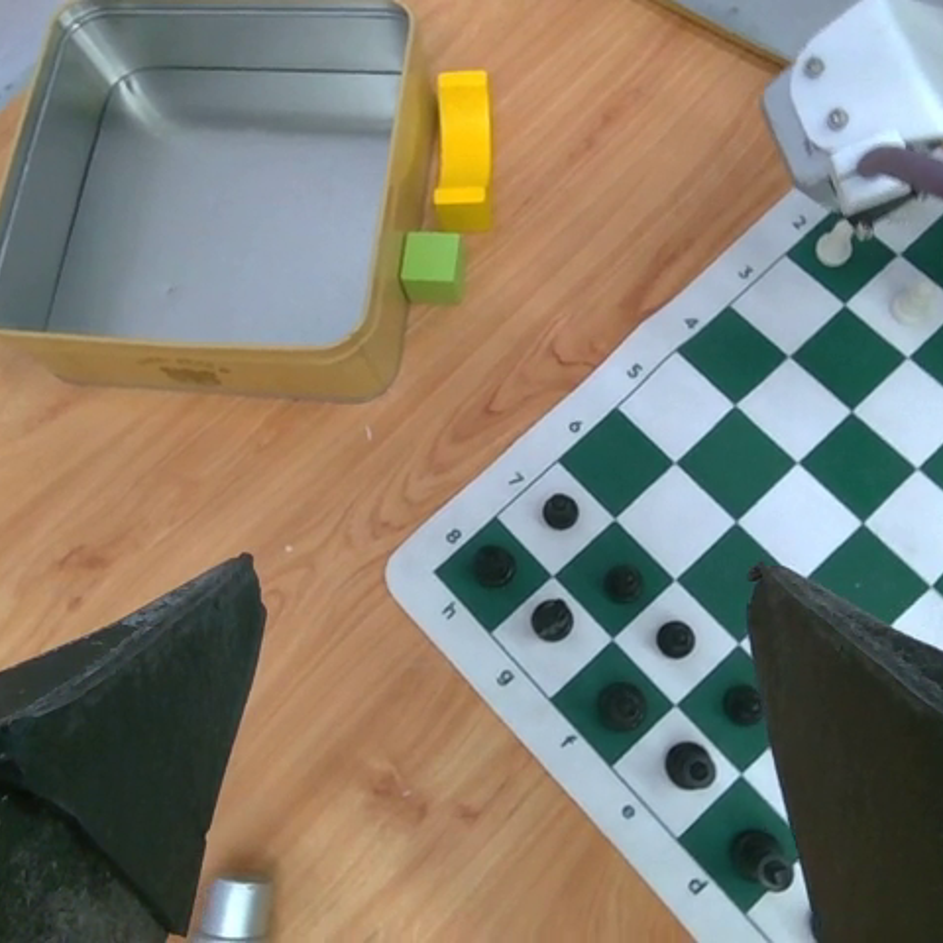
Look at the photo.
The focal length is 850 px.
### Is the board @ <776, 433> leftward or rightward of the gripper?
Right

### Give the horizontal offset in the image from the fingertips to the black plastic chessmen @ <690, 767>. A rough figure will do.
7 cm right

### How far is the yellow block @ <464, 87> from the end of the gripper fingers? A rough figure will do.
34 cm

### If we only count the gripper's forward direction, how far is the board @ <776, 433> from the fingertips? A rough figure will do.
17 cm

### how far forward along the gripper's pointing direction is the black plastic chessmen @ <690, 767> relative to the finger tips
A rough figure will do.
4 cm

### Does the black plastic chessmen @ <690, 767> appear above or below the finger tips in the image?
Below

